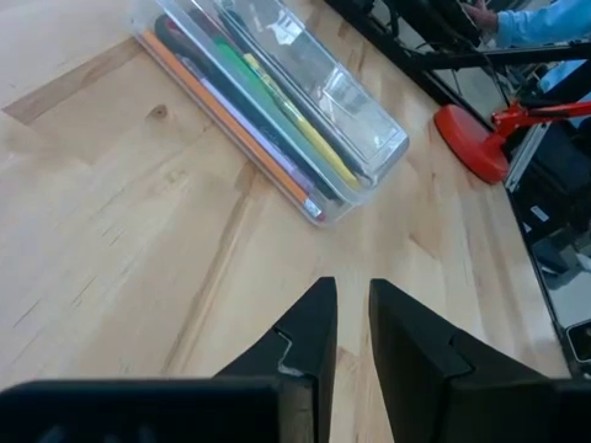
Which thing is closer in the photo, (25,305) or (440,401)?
(440,401)

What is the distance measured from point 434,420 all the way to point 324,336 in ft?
0.073

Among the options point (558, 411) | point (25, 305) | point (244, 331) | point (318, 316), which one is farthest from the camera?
point (244, 331)

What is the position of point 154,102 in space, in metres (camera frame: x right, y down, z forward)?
(-0.077, -0.065, 0.224)

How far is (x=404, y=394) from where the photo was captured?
0.075 m

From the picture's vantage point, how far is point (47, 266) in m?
0.149

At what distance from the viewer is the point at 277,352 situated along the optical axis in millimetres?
66

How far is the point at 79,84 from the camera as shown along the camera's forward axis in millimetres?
200

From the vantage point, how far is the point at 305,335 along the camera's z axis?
7.2 centimetres

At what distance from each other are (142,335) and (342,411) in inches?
3.92

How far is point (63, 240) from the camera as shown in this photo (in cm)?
15.7

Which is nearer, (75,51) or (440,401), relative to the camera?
(440,401)

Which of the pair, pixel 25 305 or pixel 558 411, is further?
pixel 25 305

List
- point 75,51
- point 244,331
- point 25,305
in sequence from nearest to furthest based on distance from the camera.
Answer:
point 25,305 → point 244,331 → point 75,51

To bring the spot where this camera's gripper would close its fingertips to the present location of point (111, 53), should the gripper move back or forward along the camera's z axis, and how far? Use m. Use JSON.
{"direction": "forward", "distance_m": 0.115}

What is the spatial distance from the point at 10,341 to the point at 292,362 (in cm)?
11.6

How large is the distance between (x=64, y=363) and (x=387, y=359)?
0.112 meters

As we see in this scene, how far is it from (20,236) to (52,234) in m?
0.010

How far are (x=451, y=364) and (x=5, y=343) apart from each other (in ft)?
0.451

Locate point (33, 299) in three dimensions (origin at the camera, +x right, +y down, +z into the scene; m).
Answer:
(-0.090, 0.027, 0.141)

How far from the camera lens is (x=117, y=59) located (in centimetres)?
22.5

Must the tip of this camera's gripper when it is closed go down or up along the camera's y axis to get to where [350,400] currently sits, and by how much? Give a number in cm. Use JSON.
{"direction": "down", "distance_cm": 6.8}

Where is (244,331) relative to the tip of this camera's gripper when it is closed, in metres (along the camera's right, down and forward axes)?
(-0.039, 0.030, 0.073)

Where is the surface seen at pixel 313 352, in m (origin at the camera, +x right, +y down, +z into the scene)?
(0.003, 0.022, 0.065)

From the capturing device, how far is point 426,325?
75 millimetres

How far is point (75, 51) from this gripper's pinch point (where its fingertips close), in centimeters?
19.6

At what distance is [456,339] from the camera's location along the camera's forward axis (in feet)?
0.225
